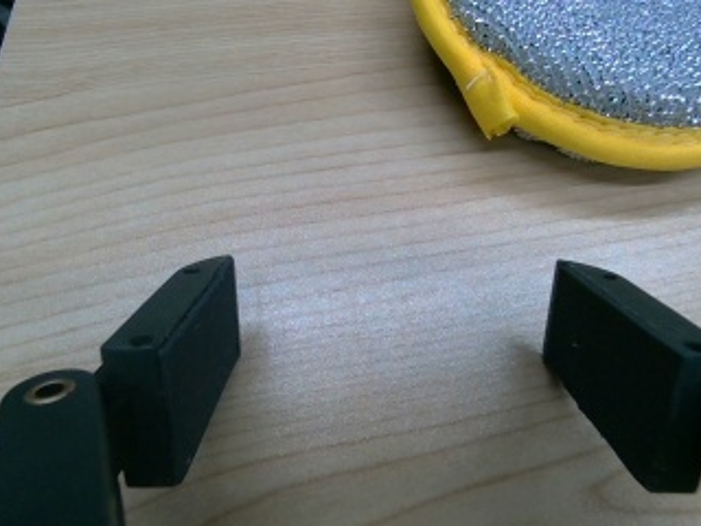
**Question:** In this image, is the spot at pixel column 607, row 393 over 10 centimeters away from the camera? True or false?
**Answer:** false

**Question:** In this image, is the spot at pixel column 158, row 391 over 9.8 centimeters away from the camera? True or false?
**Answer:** false

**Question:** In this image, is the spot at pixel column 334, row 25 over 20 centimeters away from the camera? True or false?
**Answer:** false

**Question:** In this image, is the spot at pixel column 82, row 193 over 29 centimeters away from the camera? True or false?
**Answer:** false

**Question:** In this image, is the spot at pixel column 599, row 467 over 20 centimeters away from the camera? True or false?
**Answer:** false

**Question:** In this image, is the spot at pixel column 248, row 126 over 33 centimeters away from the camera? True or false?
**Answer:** false

